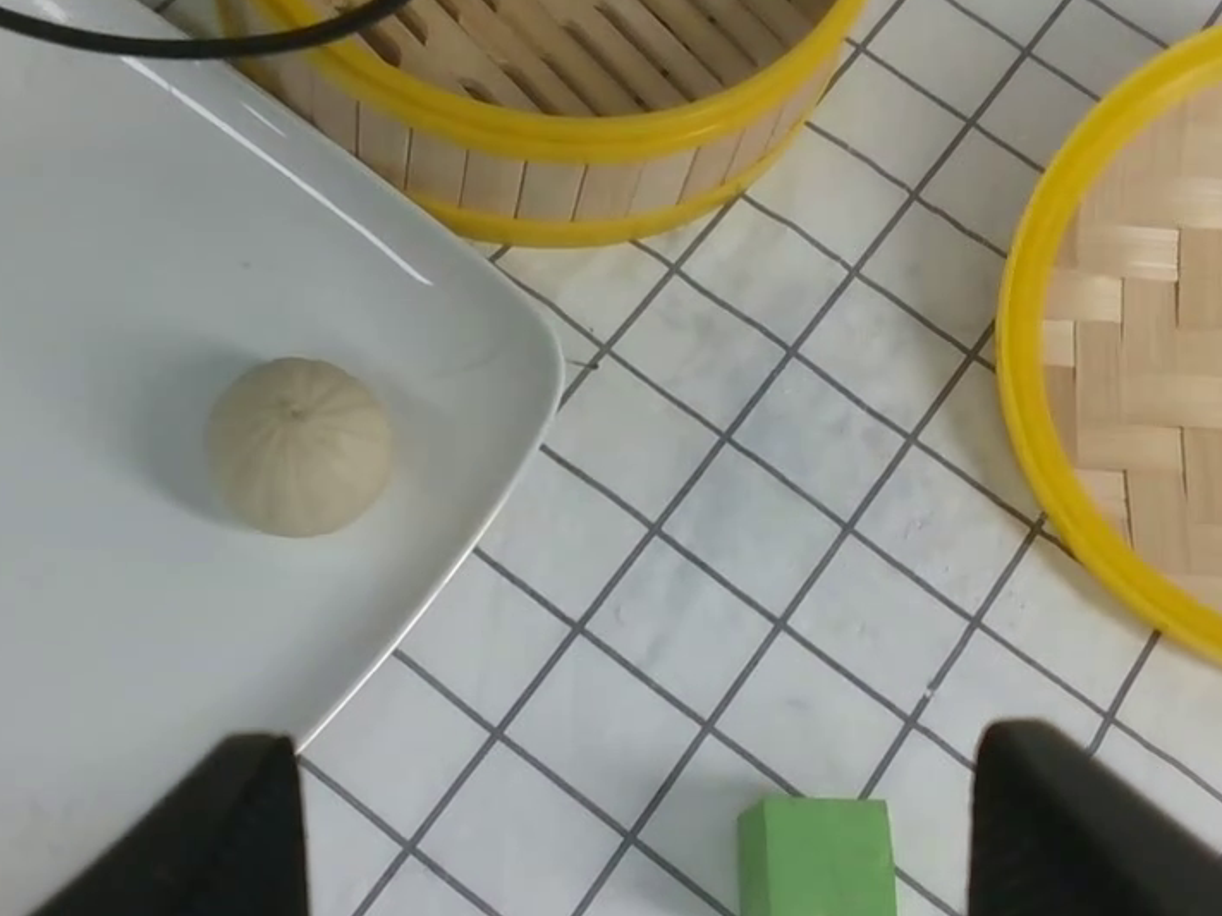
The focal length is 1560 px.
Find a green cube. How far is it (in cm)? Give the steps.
Pixel: (817, 868)
Endpoints: (739, 868), (892, 868)
Size in pixels = 892 - 739 = 153 px
True size ~ 4.1 cm
Distance = focal length * true size / size in pixels = 1560 * 4.1 / 153 = 41.8 cm
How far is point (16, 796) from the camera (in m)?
0.42
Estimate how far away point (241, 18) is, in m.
0.50
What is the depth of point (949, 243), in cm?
53.8
